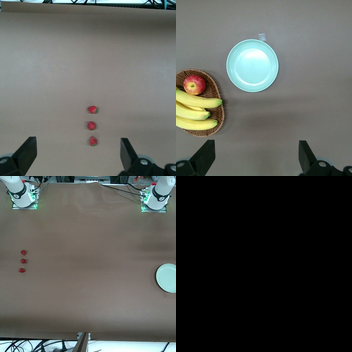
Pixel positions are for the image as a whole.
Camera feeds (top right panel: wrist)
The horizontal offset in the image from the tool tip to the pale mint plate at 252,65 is 4.4 centimeters left.
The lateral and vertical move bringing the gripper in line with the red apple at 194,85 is 24.9 centimeters left and 4.9 centimeters up.
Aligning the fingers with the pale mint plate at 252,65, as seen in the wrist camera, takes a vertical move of 12.1 centimeters up.
